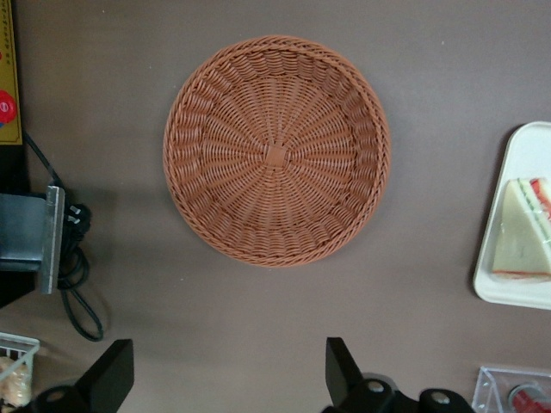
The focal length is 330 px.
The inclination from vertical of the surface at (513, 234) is 43°.
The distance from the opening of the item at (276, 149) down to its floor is 4.6 centimeters.
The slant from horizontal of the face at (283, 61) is 62°.
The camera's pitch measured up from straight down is 11°.
